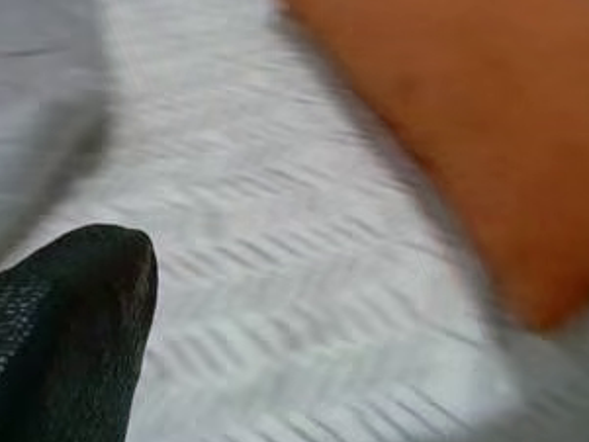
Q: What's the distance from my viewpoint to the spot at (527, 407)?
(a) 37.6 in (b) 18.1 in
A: b
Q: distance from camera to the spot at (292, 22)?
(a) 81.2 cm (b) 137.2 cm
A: a
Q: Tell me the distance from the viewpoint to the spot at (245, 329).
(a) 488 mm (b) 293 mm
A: a
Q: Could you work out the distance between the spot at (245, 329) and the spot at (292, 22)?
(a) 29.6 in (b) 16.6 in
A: b
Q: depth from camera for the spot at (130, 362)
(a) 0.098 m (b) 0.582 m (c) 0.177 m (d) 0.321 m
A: a
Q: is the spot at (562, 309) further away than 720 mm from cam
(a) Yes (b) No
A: b
